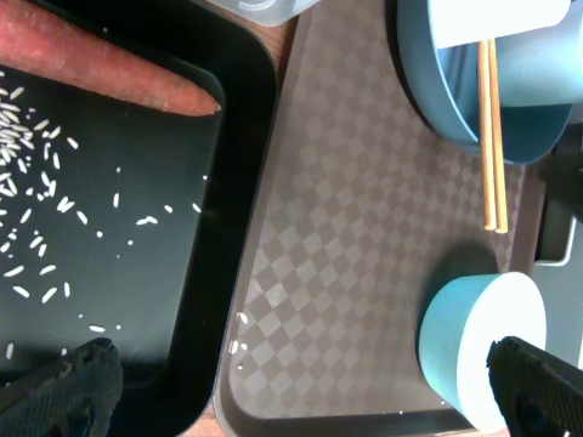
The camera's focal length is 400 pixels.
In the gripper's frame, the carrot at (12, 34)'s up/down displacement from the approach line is 70 millimetres up.
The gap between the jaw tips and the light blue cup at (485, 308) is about 223 millimetres.
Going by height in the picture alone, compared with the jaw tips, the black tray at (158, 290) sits higher.
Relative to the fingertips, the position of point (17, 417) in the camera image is lower.
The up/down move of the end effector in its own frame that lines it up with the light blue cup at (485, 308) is 105 millimetres down.
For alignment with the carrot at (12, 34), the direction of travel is left.
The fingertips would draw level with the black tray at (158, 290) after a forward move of 89 millimetres.
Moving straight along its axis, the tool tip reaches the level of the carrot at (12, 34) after 86 millimetres.
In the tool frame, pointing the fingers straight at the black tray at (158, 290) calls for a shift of 71 millimetres left and 45 millimetres down.
